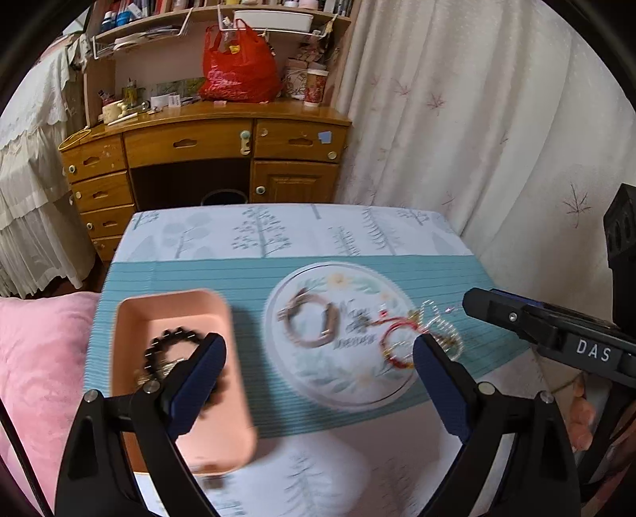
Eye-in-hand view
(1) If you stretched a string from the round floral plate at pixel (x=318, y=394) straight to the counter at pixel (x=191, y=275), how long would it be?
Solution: About 21.6cm
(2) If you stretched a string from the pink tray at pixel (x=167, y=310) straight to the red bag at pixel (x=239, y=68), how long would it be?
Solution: About 86.0cm
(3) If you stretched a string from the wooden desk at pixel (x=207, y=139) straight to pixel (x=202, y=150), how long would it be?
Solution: About 4.2cm
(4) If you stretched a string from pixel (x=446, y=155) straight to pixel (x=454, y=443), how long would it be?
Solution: About 59.8cm
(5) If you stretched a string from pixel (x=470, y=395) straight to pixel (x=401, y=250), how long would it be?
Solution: About 36.1cm
